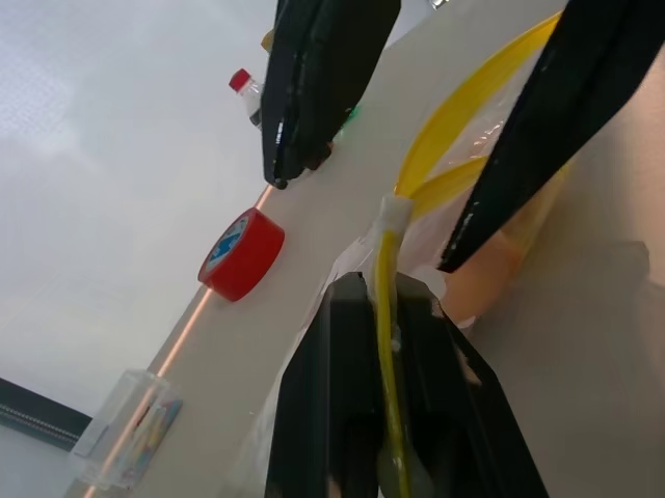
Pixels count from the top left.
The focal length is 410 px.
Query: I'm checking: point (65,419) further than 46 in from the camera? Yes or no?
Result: no
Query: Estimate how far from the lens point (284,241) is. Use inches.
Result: 18.7 in
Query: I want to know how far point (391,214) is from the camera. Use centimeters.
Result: 8.3 cm
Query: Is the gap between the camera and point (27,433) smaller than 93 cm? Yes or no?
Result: yes
